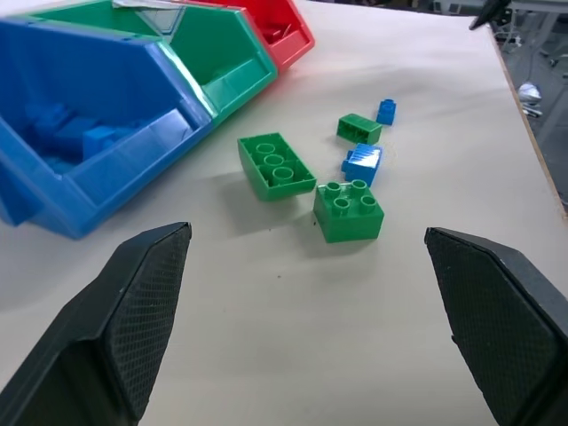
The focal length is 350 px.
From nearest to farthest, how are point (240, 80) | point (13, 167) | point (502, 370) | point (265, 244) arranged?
point (502, 370)
point (13, 167)
point (265, 244)
point (240, 80)

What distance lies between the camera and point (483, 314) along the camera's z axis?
0.246 feet

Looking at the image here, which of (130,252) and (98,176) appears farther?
(98,176)

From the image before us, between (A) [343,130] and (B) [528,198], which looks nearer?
(B) [528,198]

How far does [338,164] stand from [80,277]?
0.184m

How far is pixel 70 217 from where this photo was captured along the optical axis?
0.164 metres

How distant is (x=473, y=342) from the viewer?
79mm

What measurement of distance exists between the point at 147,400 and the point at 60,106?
10.88 inches

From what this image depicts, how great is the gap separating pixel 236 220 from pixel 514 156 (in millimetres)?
232

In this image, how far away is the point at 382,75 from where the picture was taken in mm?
414

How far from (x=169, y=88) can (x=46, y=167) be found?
10.1cm

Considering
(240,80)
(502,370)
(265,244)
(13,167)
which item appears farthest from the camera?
(240,80)

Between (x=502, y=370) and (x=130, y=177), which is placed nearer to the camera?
(x=502, y=370)

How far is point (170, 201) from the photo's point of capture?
0.746 ft

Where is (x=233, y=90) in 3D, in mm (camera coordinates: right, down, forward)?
(-39, -100, 281)

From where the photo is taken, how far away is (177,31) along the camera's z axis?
1.144ft

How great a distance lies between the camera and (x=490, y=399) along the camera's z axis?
7.2 centimetres

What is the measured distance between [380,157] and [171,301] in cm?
20.7

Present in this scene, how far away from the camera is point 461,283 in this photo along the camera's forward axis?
0.084 metres

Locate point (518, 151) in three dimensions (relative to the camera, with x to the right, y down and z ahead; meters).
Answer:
(0.197, -0.053, 0.289)

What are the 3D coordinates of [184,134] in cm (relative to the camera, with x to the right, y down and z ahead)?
(-6.3, -5.2, 22.6)

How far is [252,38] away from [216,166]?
14.4 cm

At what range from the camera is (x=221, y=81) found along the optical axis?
272 millimetres
